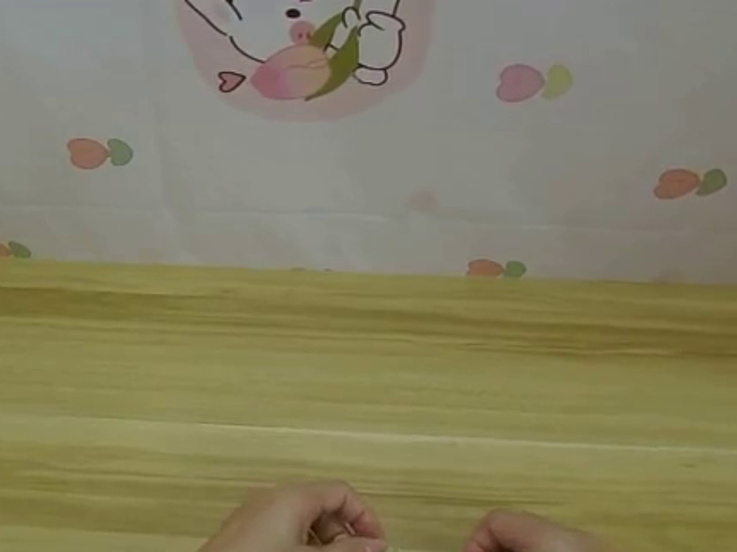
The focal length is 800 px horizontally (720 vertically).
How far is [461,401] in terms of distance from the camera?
606mm

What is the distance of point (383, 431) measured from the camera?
57.9cm

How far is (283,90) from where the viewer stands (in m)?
0.56

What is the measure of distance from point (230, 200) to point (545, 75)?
26.2cm

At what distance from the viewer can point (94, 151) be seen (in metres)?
0.59

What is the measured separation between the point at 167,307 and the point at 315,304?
0.404 feet

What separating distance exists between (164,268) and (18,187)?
0.15 m

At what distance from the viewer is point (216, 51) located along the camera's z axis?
531mm

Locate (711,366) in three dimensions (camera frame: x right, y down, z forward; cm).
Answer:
(25.4, 7.4, 65.1)

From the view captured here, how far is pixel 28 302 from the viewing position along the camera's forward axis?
639 millimetres

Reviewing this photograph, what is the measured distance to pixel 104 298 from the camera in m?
0.65

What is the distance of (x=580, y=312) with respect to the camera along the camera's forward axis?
690 mm

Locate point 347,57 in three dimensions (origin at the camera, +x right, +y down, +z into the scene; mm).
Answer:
(-15, -166, 541)

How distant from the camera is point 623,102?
57.0 centimetres

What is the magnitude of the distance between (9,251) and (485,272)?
0.42 meters

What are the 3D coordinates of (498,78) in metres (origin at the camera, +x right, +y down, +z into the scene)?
(0.087, -0.150, 0.551)

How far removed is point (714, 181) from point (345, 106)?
28.4 cm
